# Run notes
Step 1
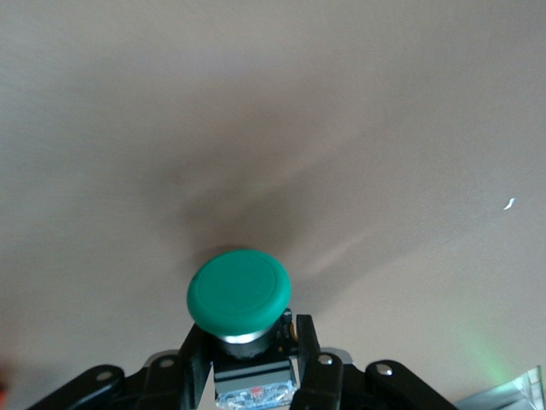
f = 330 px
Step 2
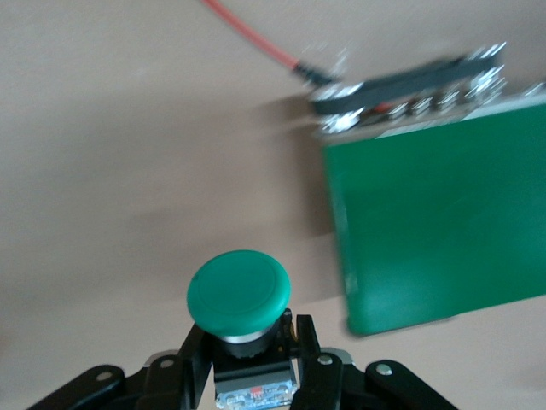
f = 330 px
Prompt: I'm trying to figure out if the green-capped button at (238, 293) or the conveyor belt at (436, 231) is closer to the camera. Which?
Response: green-capped button

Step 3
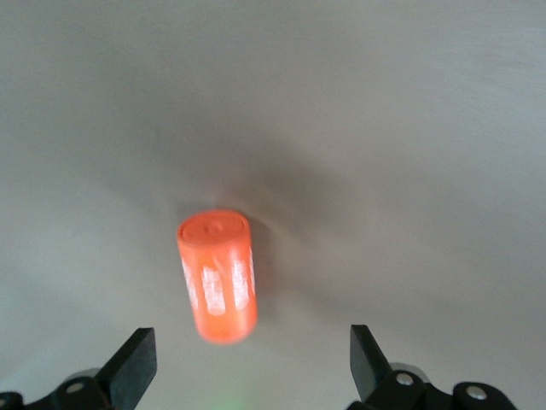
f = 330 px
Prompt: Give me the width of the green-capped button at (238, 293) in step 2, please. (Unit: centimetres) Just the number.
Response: 3.9

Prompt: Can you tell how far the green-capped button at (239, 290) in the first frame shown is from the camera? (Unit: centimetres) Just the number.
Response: 12.5

